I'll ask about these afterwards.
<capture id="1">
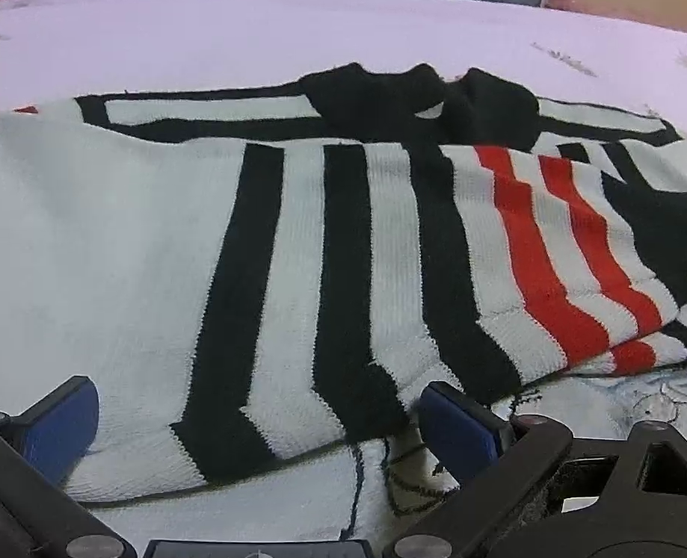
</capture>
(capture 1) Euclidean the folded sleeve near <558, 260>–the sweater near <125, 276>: 161 mm.
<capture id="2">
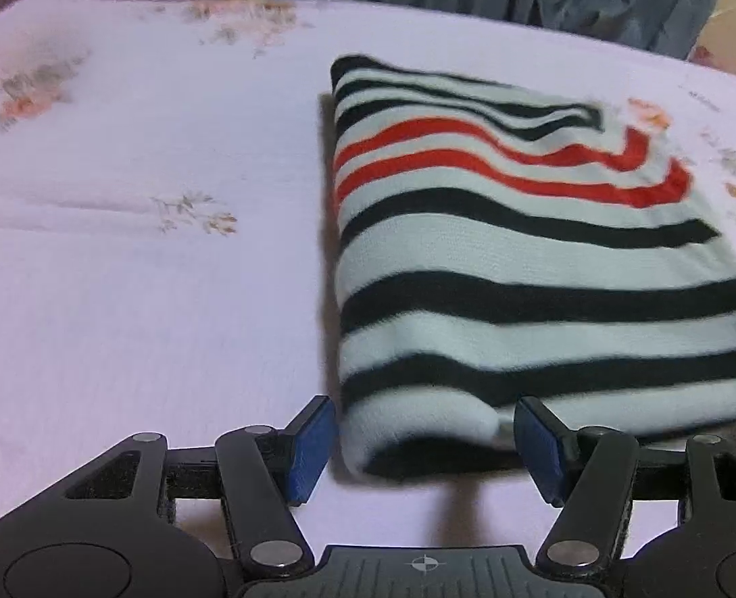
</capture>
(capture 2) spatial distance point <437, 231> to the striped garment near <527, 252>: 41 mm.
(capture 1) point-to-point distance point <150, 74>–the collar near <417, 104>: 151 mm.
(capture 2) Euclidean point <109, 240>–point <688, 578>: 290 mm.
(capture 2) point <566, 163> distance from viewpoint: 270 mm.
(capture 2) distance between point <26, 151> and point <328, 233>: 257 mm.
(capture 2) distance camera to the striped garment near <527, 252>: 211 mm.
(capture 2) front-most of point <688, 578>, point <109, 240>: Point <688, 578>.
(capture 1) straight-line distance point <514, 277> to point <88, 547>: 168 mm.
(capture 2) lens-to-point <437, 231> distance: 207 mm.
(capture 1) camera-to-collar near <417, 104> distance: 296 mm.
